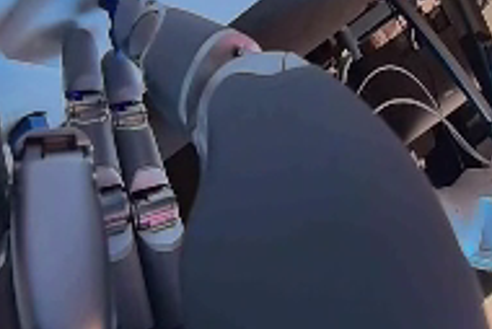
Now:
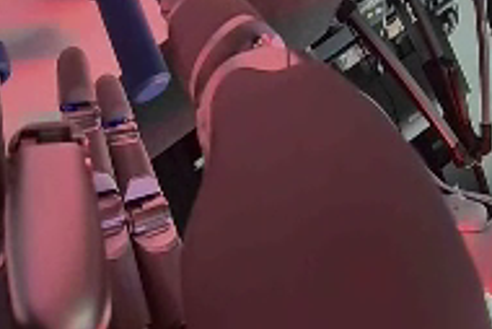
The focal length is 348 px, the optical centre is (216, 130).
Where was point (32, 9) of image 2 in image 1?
out of view
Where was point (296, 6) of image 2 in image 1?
out of view
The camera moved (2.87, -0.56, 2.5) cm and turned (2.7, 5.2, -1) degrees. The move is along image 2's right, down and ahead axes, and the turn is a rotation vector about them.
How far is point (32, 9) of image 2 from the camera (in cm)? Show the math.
Same point in image 1: out of view, so can't triangulate
Estimated depth ≈ 11.6 cm
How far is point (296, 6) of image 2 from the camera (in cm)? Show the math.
Same point in image 1: out of view, so can't triangulate
Estimated depth ≈ 36.0 cm
